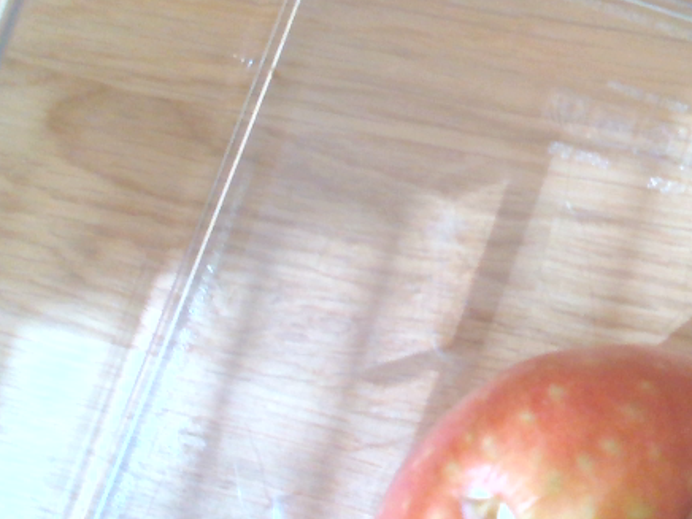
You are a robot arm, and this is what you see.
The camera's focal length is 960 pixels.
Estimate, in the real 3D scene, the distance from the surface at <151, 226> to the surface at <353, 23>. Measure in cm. 5.8 centimeters
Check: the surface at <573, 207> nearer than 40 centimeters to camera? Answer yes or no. yes
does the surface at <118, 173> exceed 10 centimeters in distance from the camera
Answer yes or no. yes
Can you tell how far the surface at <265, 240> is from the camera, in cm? 19.3 centimeters
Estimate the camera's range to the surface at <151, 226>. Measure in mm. 196 millimeters
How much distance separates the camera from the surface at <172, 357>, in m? 0.195 meters
